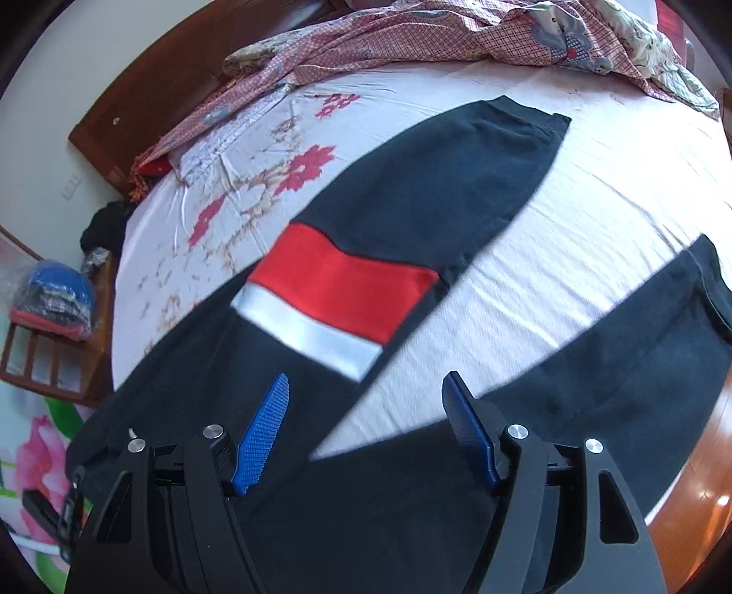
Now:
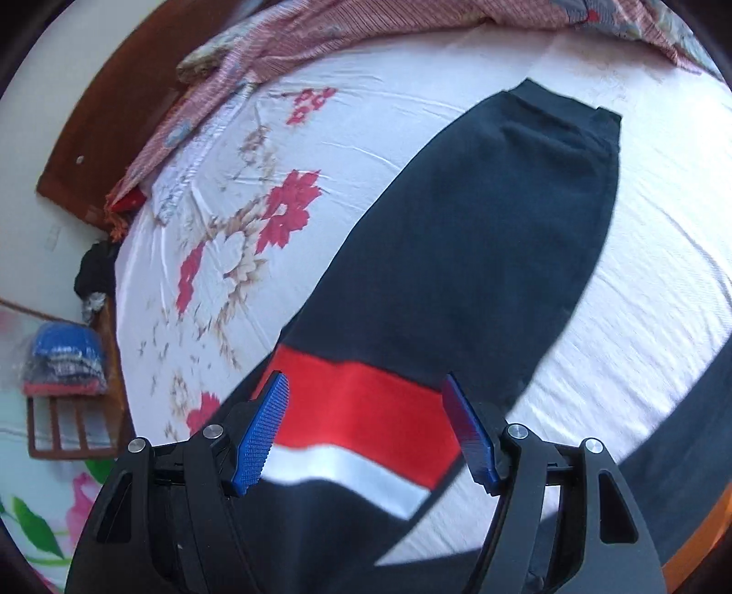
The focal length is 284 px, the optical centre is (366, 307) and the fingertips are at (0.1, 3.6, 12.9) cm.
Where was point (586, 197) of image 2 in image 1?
[527, 162]
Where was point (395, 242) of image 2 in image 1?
[381, 178]
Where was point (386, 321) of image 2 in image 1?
[364, 224]
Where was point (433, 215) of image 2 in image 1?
[410, 166]
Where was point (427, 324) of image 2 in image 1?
[395, 225]
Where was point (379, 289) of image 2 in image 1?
[363, 203]
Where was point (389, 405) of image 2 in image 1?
[358, 280]
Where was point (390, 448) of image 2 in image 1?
[354, 309]
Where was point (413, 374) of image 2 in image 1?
[380, 255]
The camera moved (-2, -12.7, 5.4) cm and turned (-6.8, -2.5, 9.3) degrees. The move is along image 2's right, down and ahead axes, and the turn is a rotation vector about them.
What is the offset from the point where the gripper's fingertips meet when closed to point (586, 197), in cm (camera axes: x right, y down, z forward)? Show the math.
In image 1: (527, 162)
Lens distortion: too large to triangulate
Depth by eye ≈ 16.4 cm
Right of the camera ≈ 17.7 cm
Down from the camera ≈ -8.9 cm
From the fingertips = (right, down, depth) - fingertips = (17.7, -8.9, 16.4) - (0.1, 3.6, 12.9) = (17.6, -12.5, 3.5) cm
Between the fingers? no
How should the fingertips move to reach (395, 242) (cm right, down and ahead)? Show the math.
In image 1: (381, 178)
Lens distortion: too large to triangulate
Depth by eye ≈ 21.5 cm
Right of the camera = (x - centre x) · depth / focal length = (395 - 366) · 21.5 / 284 = 2.2 cm
Down from the camera = (y - centre y) · depth / focal length = (242 - 307) · 21.5 / 284 = -4.9 cm
From the fingertips = (right, down, depth) - fingertips = (2.2, -4.9, 21.5) - (0.1, 3.6, 12.9) = (2.1, -8.5, 8.6) cm
Between the fingers? no
